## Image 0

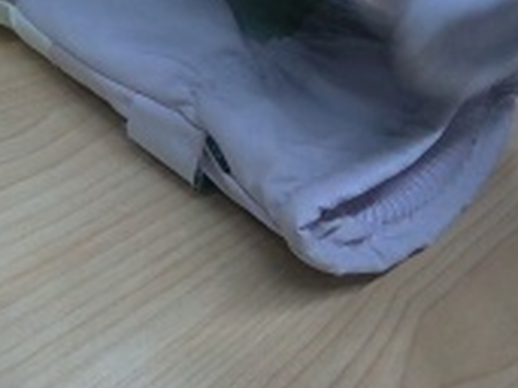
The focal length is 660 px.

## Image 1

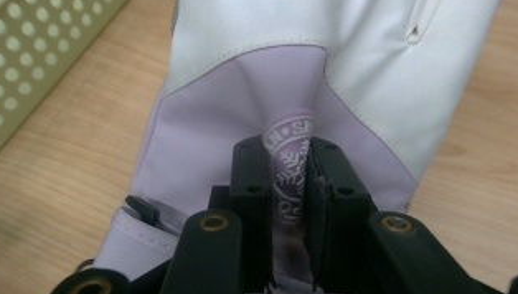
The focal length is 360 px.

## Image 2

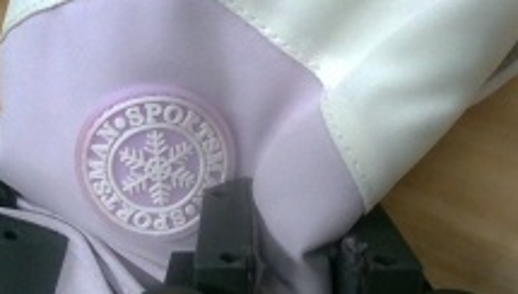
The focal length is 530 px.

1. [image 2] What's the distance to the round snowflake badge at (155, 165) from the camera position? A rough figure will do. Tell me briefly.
Close to 91 millimeters.
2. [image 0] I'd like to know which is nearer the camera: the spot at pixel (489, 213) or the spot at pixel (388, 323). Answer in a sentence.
The closer one is the spot at pixel (388, 323).
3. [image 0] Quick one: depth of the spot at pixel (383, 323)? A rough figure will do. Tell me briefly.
Somewhere near 163 millimeters.
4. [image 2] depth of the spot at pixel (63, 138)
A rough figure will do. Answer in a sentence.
The depth is 93 millimeters.
